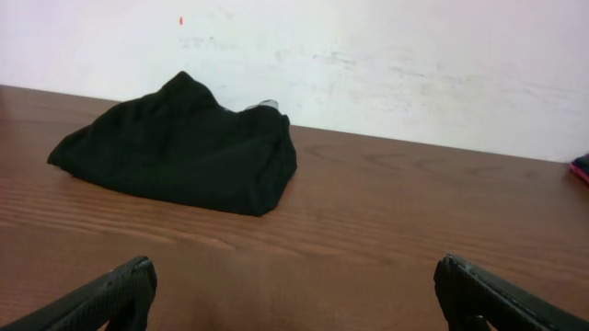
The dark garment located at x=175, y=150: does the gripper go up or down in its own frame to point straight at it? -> Down
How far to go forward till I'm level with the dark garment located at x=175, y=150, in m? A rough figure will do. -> 0.31 m
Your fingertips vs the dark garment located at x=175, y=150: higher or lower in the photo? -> Lower
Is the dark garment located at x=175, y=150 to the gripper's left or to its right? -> Left
